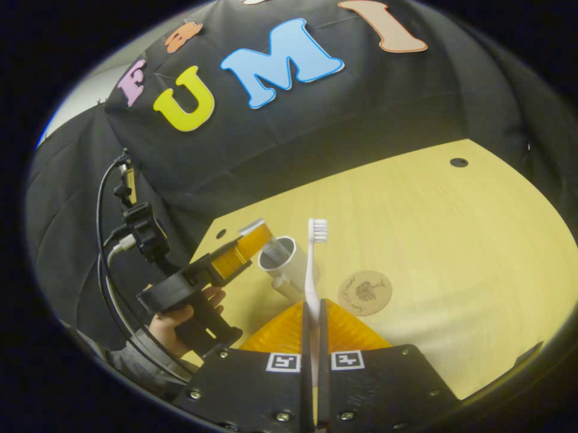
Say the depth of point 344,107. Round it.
It's roughly 46 centimeters from the lens.
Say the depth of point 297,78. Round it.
It's roughly 43 centimeters from the lens.
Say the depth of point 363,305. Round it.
It's roughly 22 centimeters from the lens.
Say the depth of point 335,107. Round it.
It's roughly 47 centimeters from the lens.
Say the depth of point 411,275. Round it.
It's roughly 22 centimeters from the lens.
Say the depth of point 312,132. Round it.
It's roughly 56 centimeters from the lens.
